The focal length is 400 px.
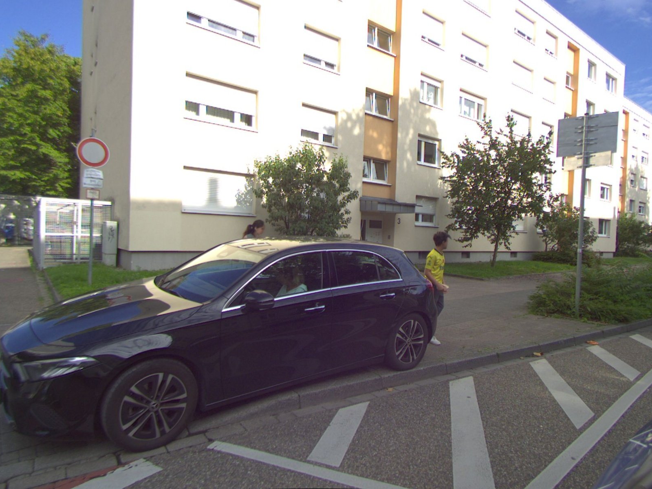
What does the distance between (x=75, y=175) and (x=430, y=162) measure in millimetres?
19062

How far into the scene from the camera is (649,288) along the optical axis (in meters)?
9.78

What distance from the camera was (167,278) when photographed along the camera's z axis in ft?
13.7

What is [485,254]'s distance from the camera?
22.4m

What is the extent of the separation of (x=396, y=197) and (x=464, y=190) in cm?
340

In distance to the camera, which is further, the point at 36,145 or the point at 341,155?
the point at 36,145

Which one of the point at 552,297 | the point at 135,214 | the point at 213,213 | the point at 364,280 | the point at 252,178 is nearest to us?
the point at 364,280

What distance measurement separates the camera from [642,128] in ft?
145

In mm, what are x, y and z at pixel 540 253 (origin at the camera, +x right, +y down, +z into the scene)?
(12923, 528, 24629)

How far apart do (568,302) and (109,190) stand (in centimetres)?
1415

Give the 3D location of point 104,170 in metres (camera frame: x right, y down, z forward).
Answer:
(-8.33, -2.65, 14.98)

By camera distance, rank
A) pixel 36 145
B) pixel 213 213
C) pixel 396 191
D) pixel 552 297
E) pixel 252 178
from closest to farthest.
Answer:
1. pixel 552 297
2. pixel 213 213
3. pixel 252 178
4. pixel 396 191
5. pixel 36 145

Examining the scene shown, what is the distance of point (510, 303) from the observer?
928cm

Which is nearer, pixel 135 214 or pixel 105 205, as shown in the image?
pixel 135 214

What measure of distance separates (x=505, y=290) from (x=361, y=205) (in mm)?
6803

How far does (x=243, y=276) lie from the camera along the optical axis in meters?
3.44

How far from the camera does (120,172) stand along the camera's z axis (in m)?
12.5

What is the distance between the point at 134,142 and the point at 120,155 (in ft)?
5.44

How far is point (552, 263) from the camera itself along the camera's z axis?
2149 cm

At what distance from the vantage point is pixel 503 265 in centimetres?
1830

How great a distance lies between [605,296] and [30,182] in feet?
80.4

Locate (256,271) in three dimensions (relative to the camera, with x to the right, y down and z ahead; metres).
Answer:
(-0.58, 0.22, 3.38)

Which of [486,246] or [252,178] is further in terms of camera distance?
[486,246]
